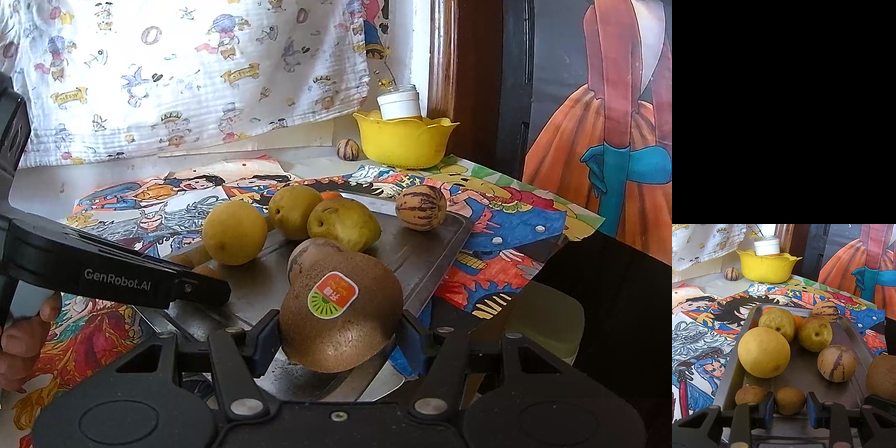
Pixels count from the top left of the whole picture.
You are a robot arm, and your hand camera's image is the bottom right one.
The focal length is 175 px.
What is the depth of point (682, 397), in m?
0.140
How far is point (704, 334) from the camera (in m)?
0.243
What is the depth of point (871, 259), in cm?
69.7
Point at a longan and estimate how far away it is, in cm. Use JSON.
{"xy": [789, 400], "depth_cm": 14.1}
